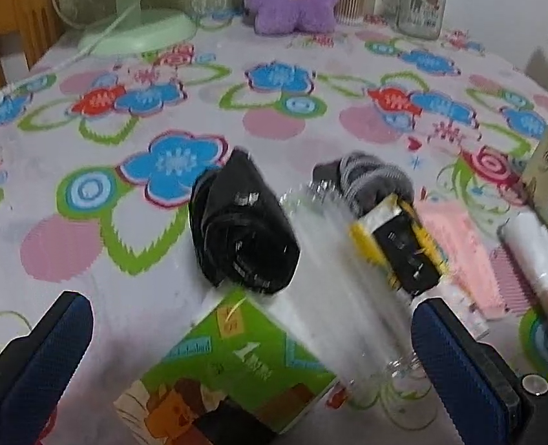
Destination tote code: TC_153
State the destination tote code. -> The destination tote code is TC_153.
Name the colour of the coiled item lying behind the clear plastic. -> The coiled item is grey.
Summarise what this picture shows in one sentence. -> Two dark gripper fingers reach towards a group of small packs and other items on a table with a patterned cloth.
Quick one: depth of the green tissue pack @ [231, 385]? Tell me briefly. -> The green tissue pack @ [231, 385] sits about 13.2 cm away.
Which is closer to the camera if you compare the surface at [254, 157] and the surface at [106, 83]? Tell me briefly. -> The surface at [254, 157], I think.
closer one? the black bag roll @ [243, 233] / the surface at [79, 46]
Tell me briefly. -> I'd say the black bag roll @ [243, 233].
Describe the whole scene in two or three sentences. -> A table is covered with a light cloth printed with colourful flowers and butterflies. A black rolled item, a green pack, clear plastic, a grey coil and yellow and pink packs are gathered near the gripper. More objects, including something purple and a clear glass container, stand at the far edge.
